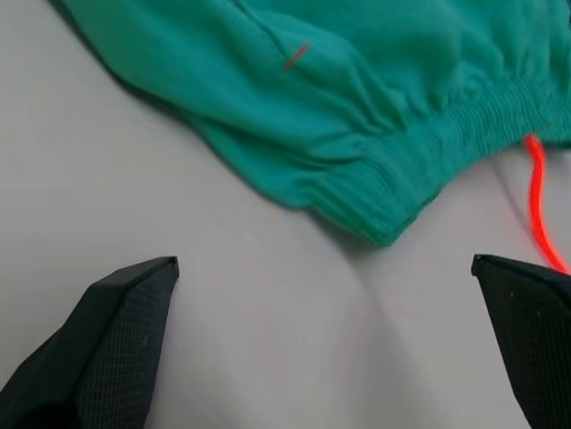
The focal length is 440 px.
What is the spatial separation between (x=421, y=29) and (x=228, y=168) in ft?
0.262

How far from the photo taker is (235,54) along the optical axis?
116 millimetres

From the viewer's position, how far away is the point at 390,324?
5.00 inches

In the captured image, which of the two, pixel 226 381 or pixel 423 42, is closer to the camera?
pixel 226 381

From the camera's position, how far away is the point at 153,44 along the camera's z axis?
0.110 meters

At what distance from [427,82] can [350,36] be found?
0.112 feet

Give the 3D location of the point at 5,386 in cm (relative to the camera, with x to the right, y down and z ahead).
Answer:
(-3.9, 2.4, 6.0)

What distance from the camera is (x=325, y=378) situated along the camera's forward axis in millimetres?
116

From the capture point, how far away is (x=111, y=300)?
71 mm

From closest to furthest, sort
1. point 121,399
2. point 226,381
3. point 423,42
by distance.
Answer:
point 121,399
point 226,381
point 423,42

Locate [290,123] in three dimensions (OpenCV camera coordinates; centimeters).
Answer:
(0.2, -2.5, 12.4)

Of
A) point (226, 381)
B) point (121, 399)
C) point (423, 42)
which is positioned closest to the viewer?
point (121, 399)

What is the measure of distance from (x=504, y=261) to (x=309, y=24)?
8.8cm

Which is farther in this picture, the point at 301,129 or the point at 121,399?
the point at 301,129

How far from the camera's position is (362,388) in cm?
11.8

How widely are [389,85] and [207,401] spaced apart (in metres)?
0.112

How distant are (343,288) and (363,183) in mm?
32

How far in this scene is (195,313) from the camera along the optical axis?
10.1cm

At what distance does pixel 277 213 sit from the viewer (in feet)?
0.416

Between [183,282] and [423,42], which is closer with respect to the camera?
[183,282]

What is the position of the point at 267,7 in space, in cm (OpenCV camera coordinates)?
(-0.5, -6.1, 13.1)

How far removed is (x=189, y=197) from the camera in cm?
11.3
